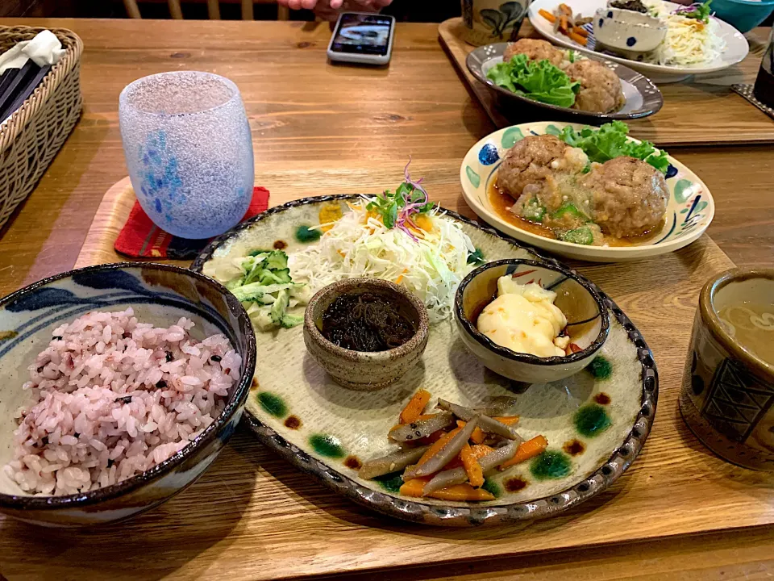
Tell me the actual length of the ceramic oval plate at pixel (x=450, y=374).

9.7 in.

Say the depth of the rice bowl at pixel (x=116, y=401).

12.7 in.

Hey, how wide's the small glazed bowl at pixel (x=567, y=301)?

3.3 in.

